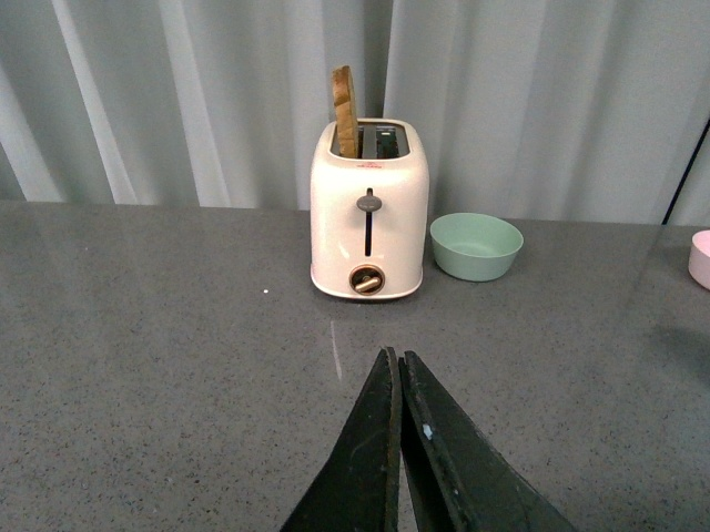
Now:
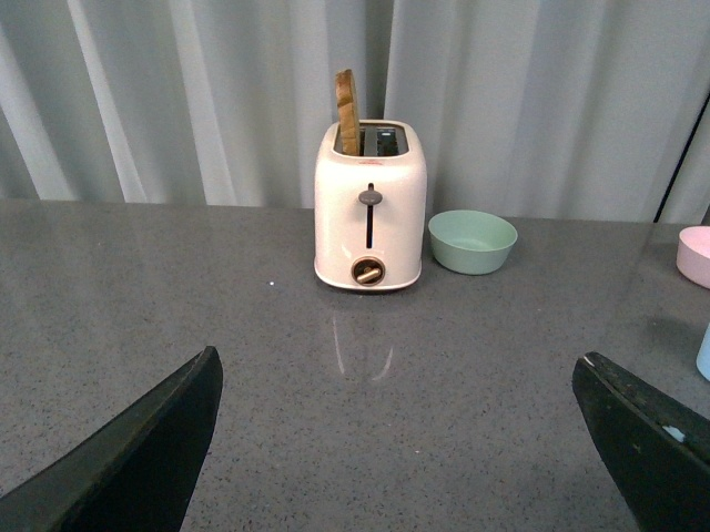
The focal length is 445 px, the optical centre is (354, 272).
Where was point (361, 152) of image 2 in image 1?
[359, 153]
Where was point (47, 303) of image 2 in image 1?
[29, 313]
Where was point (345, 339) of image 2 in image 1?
[343, 353]
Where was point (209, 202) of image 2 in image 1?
[201, 203]
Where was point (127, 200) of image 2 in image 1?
[116, 201]
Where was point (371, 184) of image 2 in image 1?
[369, 189]
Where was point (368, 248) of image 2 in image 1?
[367, 256]
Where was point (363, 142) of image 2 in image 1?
[361, 142]
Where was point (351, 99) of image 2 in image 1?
[348, 97]
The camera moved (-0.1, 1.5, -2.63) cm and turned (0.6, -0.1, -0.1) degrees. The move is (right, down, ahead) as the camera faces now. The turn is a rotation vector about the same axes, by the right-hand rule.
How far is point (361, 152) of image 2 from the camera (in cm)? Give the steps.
Same point in image 1: (359, 153)
Lens distortion: small
Without the rotation = (359, 153) rotated by (-0.6, 0.1, 0.1) degrees = (360, 158)
Disparity in y = 158 - 152 = 6 px, too small to triangulate
Estimated depth ≈ 53.7 cm
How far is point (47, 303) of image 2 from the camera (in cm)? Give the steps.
Same point in image 1: (29, 313)
Lens distortion: small
Without the rotation = (29, 313) rotated by (-0.6, 0.1, 0.1) degrees = (30, 317)
Disparity in x = 30 - 47 = -17 px
Pixels from centre = 30 - 354 = -324 px
Depth = (focal length * move right - pixels from centre * move ahead) / disparity = (445 * (-0.1) - (-324) * (-2.63)) / (-17) = (-44.5 - 852.12) / (-17) = -896.62 / (-17) = 52.7 cm
